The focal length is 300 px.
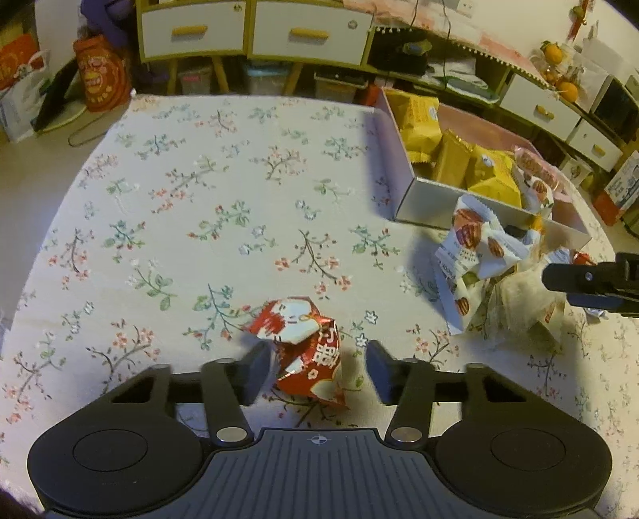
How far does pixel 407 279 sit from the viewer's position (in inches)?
8.57

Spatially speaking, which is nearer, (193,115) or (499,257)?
(499,257)

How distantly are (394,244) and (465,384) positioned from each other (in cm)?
16.5

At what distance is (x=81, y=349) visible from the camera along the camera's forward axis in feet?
0.481

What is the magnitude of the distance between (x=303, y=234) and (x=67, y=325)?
0.193 metres

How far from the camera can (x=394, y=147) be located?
253mm

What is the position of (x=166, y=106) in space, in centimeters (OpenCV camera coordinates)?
(-20.0, -22.0, 30.3)

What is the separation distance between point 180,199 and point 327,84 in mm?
917

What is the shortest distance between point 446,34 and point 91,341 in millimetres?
1143

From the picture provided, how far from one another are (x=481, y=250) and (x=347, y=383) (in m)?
0.120

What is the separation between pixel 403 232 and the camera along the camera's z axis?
0.243 metres

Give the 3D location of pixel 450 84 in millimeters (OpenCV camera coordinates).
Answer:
(457, -678, 822)

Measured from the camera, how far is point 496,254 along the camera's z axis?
0.554 ft

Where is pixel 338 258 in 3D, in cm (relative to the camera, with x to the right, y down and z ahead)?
(1.3, -1.3, 21.8)

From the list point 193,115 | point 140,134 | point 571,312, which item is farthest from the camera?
point 193,115

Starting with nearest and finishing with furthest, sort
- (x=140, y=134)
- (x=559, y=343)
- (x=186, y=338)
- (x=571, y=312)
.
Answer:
(x=186, y=338) < (x=559, y=343) < (x=571, y=312) < (x=140, y=134)

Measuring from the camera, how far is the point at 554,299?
195 mm

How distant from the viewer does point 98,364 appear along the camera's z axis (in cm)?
14.5

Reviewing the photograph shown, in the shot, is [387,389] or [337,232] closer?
[387,389]

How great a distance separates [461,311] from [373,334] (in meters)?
0.064

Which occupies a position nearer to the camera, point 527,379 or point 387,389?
point 387,389

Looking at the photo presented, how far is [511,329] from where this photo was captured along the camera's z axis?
0.191 m

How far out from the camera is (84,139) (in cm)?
73.1
